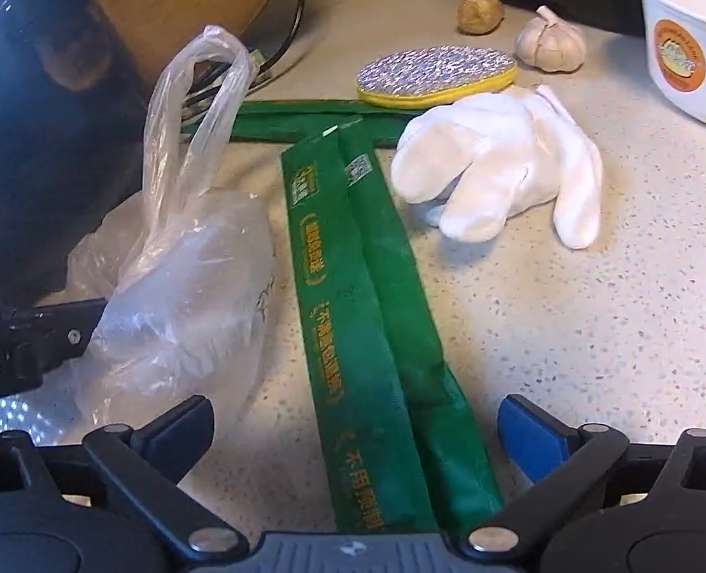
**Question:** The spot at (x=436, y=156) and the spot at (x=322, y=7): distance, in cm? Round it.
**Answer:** The distance separating the spot at (x=436, y=156) and the spot at (x=322, y=7) is roughly 43 cm.

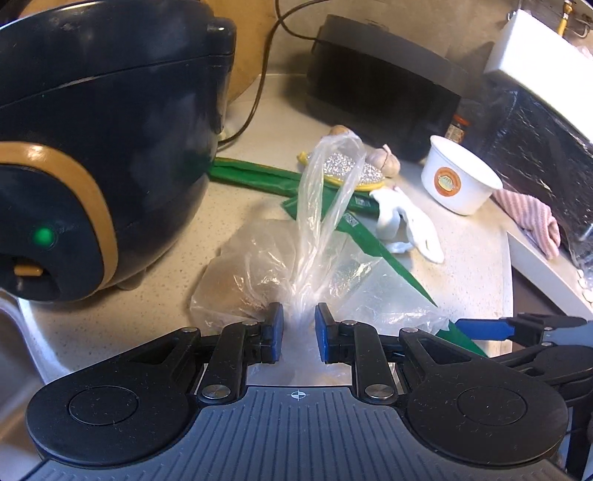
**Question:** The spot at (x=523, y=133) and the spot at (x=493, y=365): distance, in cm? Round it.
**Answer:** The distance separating the spot at (x=523, y=133) and the spot at (x=493, y=365) is roughly 62 cm.

